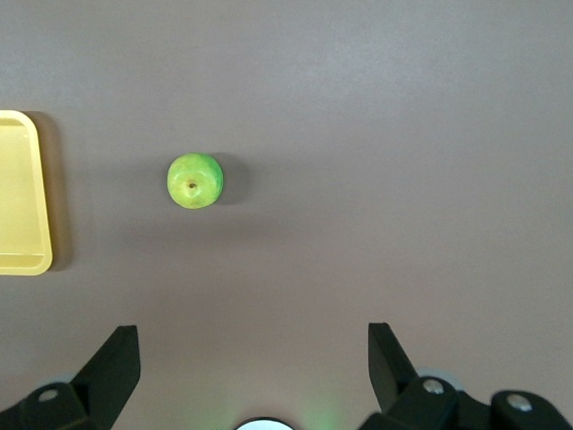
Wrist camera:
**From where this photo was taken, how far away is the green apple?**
about 0.548m

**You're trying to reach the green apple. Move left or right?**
left

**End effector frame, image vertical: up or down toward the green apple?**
up

